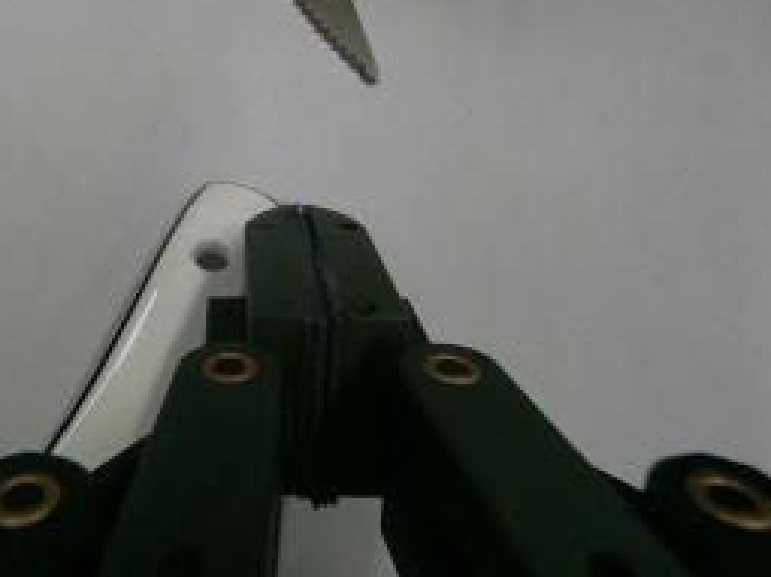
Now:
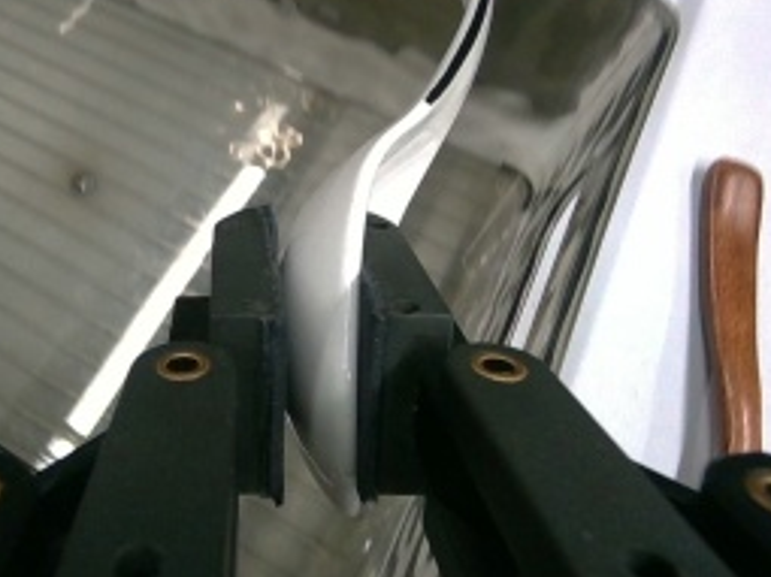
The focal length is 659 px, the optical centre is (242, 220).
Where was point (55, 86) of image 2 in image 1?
out of view
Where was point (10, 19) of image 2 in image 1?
out of view
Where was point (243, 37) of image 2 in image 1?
out of view
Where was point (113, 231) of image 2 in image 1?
out of view
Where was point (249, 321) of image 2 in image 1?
on the gripper
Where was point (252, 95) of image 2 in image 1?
out of view
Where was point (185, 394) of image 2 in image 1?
on the gripper
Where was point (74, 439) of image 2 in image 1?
out of view
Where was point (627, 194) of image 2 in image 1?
out of view
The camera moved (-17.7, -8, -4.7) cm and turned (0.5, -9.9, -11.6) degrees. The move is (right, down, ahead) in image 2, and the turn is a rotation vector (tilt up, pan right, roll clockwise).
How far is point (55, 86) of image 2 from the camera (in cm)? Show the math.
In image 1: out of view, so can't triangulate
Depth by eye: about 23.0 cm
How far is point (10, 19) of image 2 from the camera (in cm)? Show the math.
In image 1: out of view, so can't triangulate
Depth by eye: about 24.5 cm
